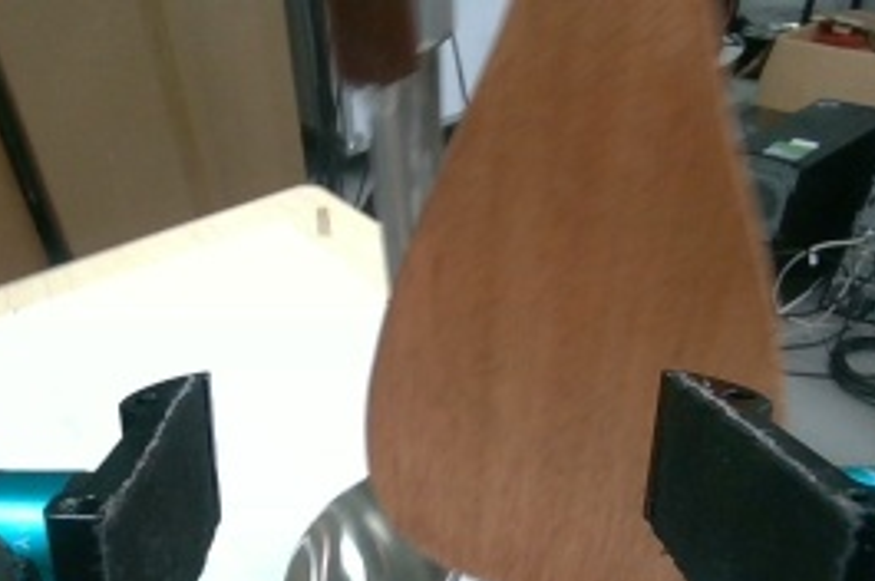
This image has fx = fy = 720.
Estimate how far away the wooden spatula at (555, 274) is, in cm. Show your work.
Physical size ≈ 5.8 cm
Endpoints: (421, 226), (778, 356)
Size in the image = √((778 − 421)² + (356 − 226)²) = 380 px
Depth = focal length × physical size ÷ size in the image = 720 × 5.8 ÷ 380 = 11.0 cm
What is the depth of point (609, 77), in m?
0.09
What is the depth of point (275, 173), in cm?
214.0
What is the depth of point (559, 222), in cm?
10.7
